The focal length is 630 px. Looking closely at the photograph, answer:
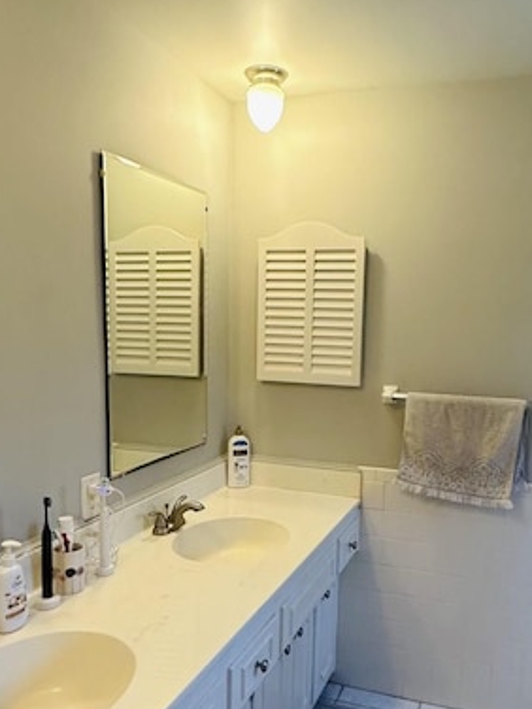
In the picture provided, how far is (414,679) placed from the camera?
2.36m

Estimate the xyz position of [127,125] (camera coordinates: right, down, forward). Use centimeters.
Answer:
(-39, -65, 193)

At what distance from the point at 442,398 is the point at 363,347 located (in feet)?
1.19

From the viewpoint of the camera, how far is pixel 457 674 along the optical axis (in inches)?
90.6

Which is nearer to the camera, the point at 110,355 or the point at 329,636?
the point at 110,355

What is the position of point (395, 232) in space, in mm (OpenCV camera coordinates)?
(488, -432, 2337)

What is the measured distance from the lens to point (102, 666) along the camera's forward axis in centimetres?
132

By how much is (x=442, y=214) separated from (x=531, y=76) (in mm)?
516

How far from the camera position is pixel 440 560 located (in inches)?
90.5

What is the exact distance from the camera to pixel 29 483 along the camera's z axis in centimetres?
157

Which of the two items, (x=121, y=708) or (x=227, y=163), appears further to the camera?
(x=227, y=163)

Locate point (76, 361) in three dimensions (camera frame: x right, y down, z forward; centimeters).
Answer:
(-50, 3, 173)

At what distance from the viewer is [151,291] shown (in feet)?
6.74

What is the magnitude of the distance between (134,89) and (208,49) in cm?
29

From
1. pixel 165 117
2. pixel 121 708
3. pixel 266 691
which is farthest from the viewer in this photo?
pixel 165 117

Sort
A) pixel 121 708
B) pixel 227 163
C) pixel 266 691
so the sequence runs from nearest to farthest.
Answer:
pixel 121 708 → pixel 266 691 → pixel 227 163

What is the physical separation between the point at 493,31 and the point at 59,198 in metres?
1.31

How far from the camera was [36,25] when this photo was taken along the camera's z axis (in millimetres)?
1596

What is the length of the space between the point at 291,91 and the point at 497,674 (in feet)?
7.66

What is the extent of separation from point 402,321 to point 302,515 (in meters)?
0.81

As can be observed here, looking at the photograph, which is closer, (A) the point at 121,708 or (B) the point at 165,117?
(A) the point at 121,708

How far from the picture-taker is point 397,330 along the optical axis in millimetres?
2344

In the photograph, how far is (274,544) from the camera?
208 cm
